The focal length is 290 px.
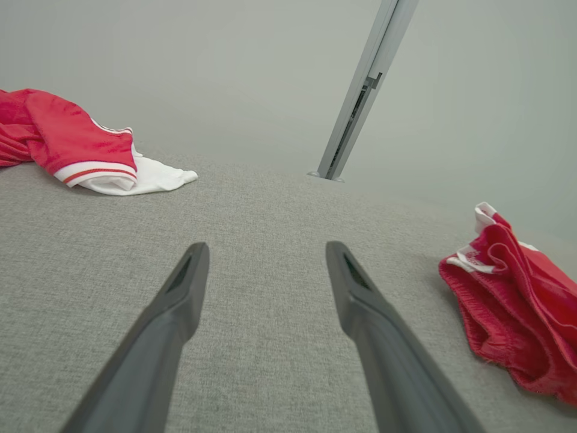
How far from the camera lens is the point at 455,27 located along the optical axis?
65.1 cm

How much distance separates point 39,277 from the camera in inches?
6.71

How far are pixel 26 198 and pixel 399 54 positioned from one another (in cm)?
72.7

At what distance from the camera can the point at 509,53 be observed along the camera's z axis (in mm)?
687

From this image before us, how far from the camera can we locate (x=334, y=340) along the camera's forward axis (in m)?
0.195

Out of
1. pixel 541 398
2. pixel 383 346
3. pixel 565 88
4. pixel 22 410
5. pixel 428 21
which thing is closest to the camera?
pixel 383 346

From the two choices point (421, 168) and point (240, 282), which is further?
point (421, 168)

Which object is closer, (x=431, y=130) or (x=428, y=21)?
(x=428, y=21)

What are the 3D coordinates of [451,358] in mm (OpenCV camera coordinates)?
(117, 103, 211)

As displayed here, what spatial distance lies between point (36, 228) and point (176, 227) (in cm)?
9.8

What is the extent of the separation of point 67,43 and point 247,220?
65.3 cm

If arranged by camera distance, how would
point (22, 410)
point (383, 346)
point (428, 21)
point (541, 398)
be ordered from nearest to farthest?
point (383, 346)
point (22, 410)
point (541, 398)
point (428, 21)

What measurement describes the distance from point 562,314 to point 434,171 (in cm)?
70.0

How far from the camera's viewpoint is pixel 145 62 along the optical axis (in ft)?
2.082

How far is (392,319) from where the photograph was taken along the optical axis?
7.2 cm

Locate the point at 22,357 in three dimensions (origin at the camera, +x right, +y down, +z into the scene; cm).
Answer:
(-13.4, 7.1, 13.4)

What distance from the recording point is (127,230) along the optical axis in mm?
224

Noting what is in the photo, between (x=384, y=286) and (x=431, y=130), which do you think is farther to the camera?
(x=431, y=130)

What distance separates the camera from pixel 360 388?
17.3cm

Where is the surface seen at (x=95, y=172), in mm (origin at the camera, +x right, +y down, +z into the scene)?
(-164, -38, 242)

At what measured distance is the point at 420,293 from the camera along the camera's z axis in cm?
26.1

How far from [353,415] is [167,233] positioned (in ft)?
0.599

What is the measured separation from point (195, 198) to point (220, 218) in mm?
39
